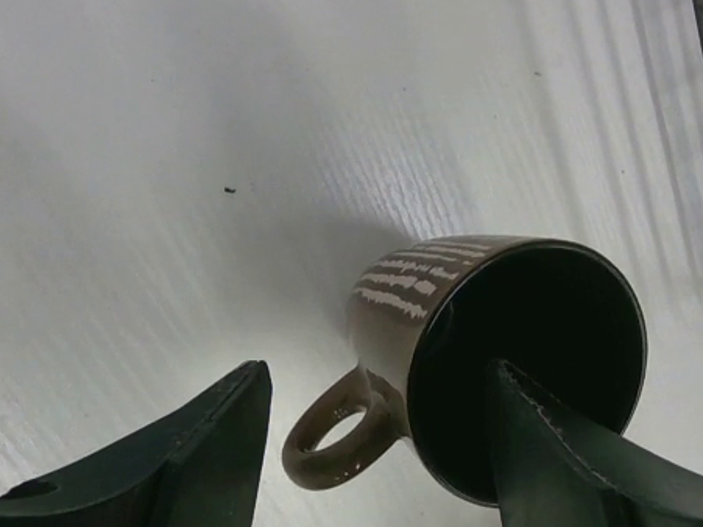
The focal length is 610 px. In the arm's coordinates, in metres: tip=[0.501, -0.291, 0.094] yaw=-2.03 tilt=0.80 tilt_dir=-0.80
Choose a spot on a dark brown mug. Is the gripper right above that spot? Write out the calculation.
Dark brown mug: at (524, 306)
Spot straight below the gripper: (375, 377)
Offset right in the picture: about 0.060 m
Offset up in the picture: about 0.011 m
Picture right, in the arm's axes = (cos(yaw), sin(yaw)) = (cos(-2.03), sin(-2.03)) = (-0.443, -0.896)
Picture up, in the arm's axes = (-sin(yaw), cos(yaw)) = (0.896, -0.443)
Move = offset right * picture right + offset up * picture up = 0.060 * (-0.443, -0.896) + 0.011 * (0.896, -0.443) = (-0.017, -0.059) m
New position = tip + move = (0.501, -0.291) + (-0.017, -0.059) = (0.484, -0.350) m
Distance to move = sqrt((-0.017)^2 + (-0.059)^2) = 0.061 m
Lined up (within 0.02 m)? 0.061 >= 0.02, so no
